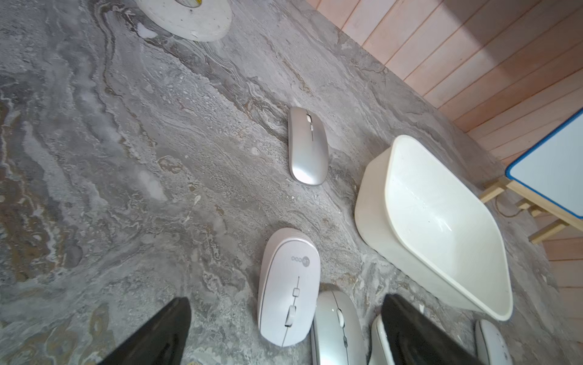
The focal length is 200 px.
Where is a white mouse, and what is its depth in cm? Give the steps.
Position in the image: (290, 264)
Edge pixels: (259, 284), (318, 290)
Size in pixels = sqrt((318 - 259)^2 + (290 - 284)^2) = 59 px
Actual size ≈ 5.6 cm
Distance from the camera = focal length * actual size / size in pixels = 200 * 5.6 / 59 = 19.0 cm
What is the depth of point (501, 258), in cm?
29.7
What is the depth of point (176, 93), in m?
0.228
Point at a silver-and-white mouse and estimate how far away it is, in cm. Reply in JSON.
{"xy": [337, 333], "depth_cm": 19.3}
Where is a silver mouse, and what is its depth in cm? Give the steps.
Position in the image: (306, 133)
Edge pixels: (307, 110), (309, 184)
Size in pixels = sqrt((309 - 307)^2 + (184 - 110)^2) = 74 px
Actual size ≈ 9.9 cm
Distance from the camera = focal length * actual size / size in pixels = 200 * 9.9 / 74 = 26.8 cm
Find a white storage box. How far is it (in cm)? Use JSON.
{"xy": [426, 223], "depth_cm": 34.3}
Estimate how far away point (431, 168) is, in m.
0.305
